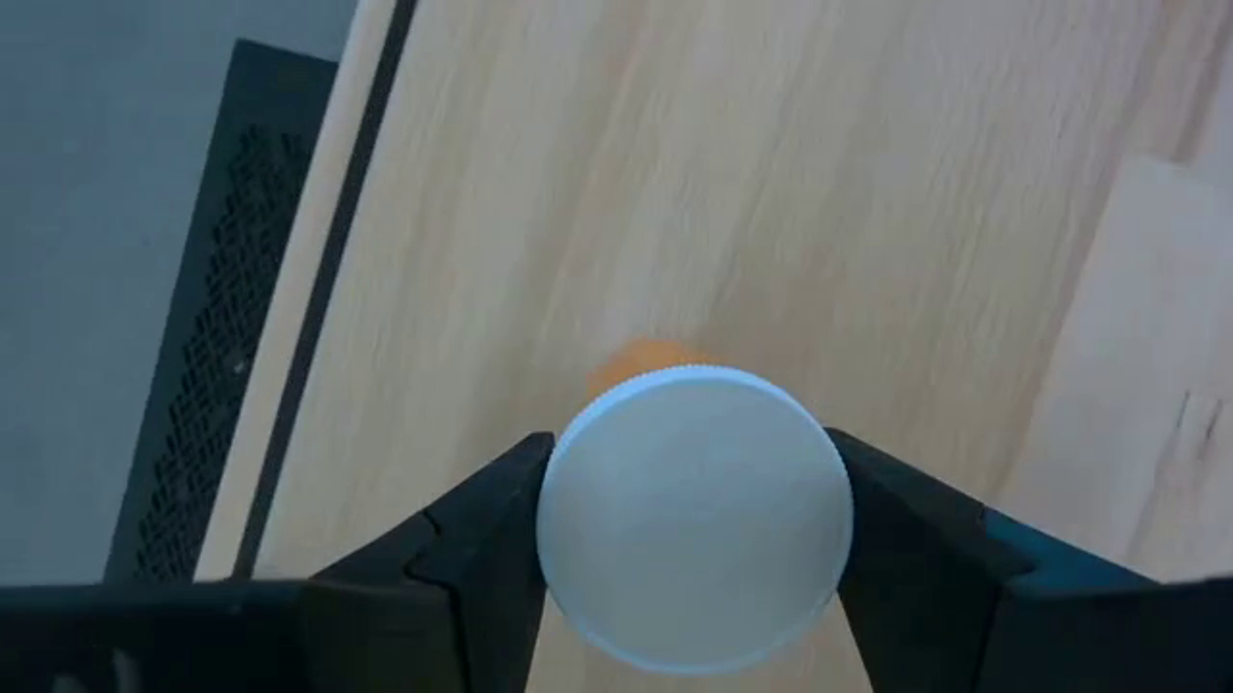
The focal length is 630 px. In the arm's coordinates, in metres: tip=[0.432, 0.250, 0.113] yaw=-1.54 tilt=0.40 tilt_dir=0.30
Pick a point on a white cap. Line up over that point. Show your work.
White cap: pixel (696, 520)
Spot straight below the gripper: (680, 461)
Offset right in the picture ≈ 0.003 m
Offset up in the picture ≈ -0.004 m
Picture right, in the arm's axes = (cos(yaw), sin(yaw)) = (cos(-1.54), sin(-1.54)) = (0.031, -1.000)
Picture up, in the arm's axes = (-sin(yaw), cos(yaw)) = (1.000, 0.031)
Move = offset right * picture right + offset up * picture up = 0.003 * (0.031, -1.000) + (-0.004) * (1.000, 0.031) = (-0.004, -0.003) m
Target = tip + move = (0.432, 0.250) + (-0.004, -0.003) = (0.428, 0.247) m
Distance to move = sqrt((-0.004)^2 + (-0.003)^2) = 0.005 m
Lined up to begin with (within 0.02 m)? 0.005 < 0.02, so yes
